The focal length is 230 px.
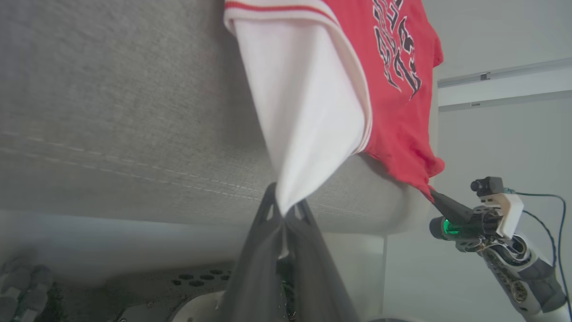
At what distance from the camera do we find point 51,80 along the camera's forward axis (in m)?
0.08

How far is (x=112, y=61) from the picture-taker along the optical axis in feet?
0.29

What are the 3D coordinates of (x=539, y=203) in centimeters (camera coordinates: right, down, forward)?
(105.1, 17.6, 92.5)

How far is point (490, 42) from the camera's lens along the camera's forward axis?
0.84m

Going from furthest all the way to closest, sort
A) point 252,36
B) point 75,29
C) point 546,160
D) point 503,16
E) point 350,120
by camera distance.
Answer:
point 546,160, point 503,16, point 350,120, point 252,36, point 75,29

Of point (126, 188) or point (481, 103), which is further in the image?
point (481, 103)

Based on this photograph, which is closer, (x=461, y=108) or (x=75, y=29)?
(x=75, y=29)

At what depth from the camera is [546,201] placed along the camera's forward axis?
92.3cm

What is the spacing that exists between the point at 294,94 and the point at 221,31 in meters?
0.05

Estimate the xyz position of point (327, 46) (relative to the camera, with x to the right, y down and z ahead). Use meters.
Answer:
(0.021, -0.058, 0.119)

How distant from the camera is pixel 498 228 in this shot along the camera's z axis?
0.35m

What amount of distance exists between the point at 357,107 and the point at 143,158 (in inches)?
4.57

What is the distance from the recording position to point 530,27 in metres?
0.74

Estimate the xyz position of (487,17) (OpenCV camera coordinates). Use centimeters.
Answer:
(68.3, -48.5, 75.2)

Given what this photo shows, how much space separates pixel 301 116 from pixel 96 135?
86 millimetres

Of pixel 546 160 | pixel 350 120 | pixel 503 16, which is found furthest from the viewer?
pixel 546 160

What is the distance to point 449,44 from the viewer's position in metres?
0.90

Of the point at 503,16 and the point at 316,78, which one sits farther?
the point at 503,16

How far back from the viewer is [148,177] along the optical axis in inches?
4.56

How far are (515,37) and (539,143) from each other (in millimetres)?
485

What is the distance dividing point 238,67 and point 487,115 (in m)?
1.36

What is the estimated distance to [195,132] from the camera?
12.1cm

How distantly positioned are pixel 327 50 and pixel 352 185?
0.616 feet
